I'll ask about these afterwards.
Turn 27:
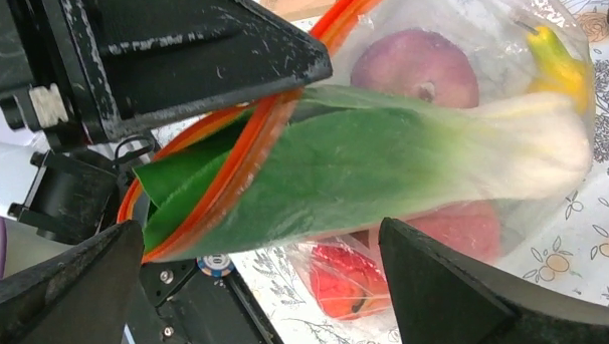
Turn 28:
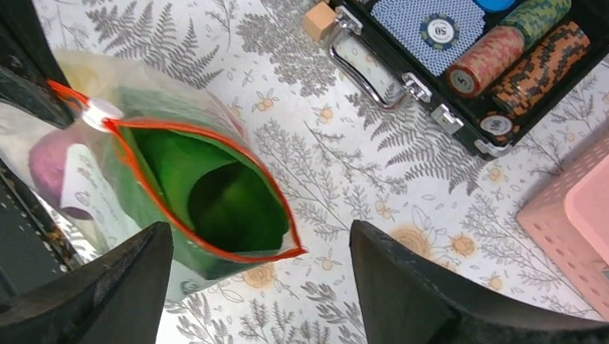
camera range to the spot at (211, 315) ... 379 mm.
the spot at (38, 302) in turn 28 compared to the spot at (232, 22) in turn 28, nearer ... The spot at (38, 302) in turn 28.
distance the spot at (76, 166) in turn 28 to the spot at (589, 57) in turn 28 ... 484 mm.
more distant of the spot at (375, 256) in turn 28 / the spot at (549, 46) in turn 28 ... The spot at (549, 46) in turn 28.
